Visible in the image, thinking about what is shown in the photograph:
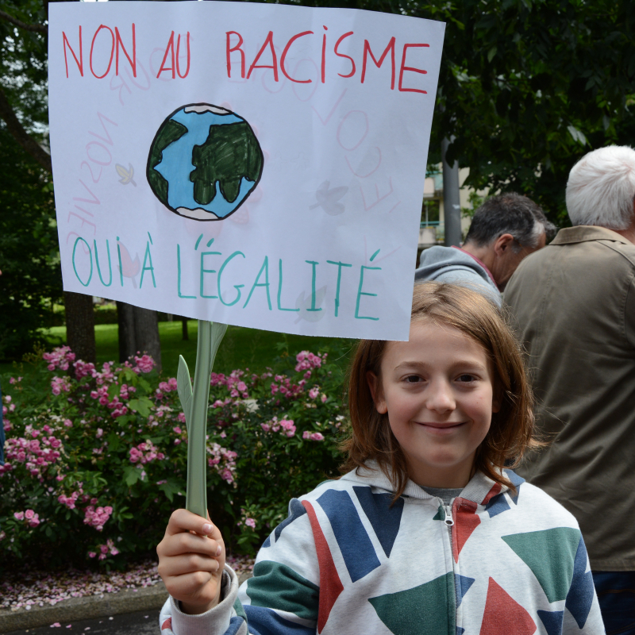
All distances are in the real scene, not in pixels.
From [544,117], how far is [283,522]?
439 centimetres

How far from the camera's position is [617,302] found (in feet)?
7.32

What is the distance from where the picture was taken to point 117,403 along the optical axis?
4.11 metres

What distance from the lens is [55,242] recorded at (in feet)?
29.3

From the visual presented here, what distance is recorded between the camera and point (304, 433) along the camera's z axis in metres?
4.12

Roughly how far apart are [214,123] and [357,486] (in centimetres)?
80

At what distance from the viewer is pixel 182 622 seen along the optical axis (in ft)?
3.53

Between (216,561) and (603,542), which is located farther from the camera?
(603,542)

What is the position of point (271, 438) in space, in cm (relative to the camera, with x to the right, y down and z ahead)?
(-28, 74, 427)

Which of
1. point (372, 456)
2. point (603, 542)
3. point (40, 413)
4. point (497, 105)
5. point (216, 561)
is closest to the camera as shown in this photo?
point (216, 561)

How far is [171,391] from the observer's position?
4312 mm

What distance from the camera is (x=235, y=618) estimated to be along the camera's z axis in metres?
1.12

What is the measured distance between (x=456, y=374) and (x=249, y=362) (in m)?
4.30

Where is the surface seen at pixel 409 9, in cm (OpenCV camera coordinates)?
(63, -212, 479)

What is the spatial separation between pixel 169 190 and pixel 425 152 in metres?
0.42

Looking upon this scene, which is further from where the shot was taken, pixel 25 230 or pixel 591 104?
pixel 25 230

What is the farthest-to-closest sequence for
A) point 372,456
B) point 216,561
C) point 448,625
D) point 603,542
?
point 603,542
point 372,456
point 448,625
point 216,561

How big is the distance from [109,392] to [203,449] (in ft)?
10.7

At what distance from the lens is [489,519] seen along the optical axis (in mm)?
1441

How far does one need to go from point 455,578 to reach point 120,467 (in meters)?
3.02

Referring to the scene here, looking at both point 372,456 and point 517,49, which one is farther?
point 517,49

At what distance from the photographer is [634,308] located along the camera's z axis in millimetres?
2199

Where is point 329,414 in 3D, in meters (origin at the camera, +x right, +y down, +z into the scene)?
(0.07, 0.60, 4.27)
